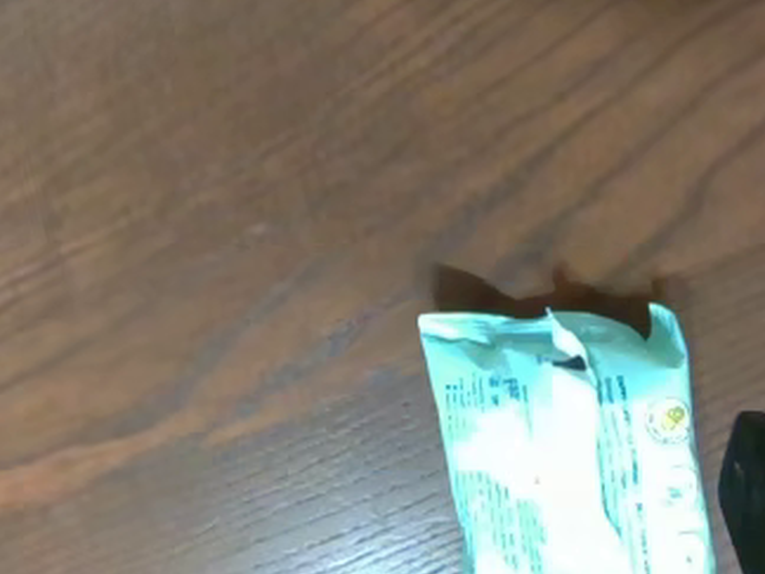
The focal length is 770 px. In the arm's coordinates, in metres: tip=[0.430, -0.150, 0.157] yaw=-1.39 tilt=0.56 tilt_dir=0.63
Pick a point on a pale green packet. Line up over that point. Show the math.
Pale green packet: pixel (565, 400)
Going straight down, the gripper lands at: (443, 360)
Error right in the image ≈ 0.036 m
Error up in the image ≈ -0.009 m
Image right, in the arm's axes = (cos(yaw), sin(yaw)) = (cos(-1.39), sin(-1.39)) = (0.180, -0.984)
Image up, in the arm's axes = (-sin(yaw), cos(yaw)) = (0.984, 0.180)
Move = error right × image right + error up × image up = 0.036 × (0.180, -0.984) + (-0.009) × (0.984, 0.180) = (-0.002, -0.037) m
Goal = tip + move = (0.430, -0.150) + (-0.002, -0.037) = (0.428, -0.187) m
Length of the move = √((-0.002)² + (-0.037)²) = 0.037 m
Lined up before moving (within 0.02 m)? 0.037 ≥ 0.02, so no
